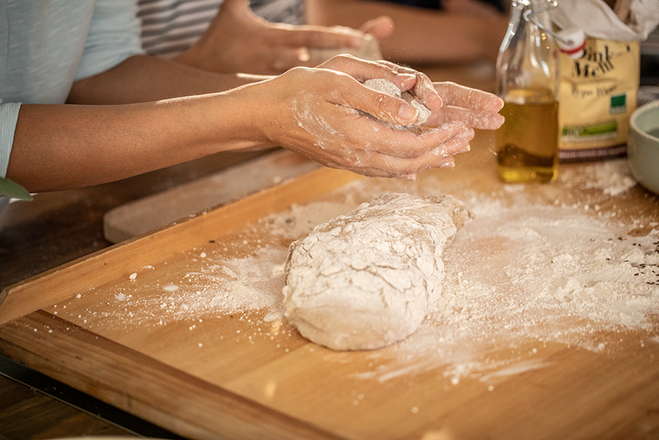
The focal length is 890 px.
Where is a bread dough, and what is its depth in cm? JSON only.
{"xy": [370, 271], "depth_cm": 65.4}
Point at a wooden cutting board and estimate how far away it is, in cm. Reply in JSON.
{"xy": [202, 195], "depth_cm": 94.9}
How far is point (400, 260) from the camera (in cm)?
66.9
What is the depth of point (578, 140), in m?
0.92
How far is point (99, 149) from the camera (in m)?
0.72
